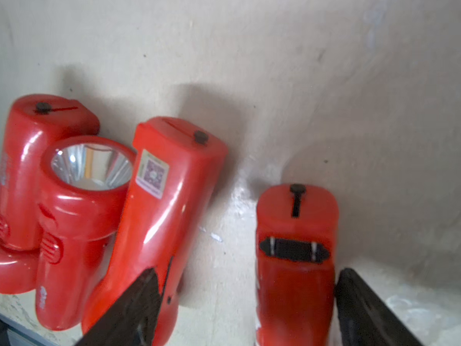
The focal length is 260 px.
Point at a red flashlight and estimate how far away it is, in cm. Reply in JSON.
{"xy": [297, 208], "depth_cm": 9.7}
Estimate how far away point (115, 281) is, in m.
0.124
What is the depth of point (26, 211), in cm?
14.7
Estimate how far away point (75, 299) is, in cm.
15.1
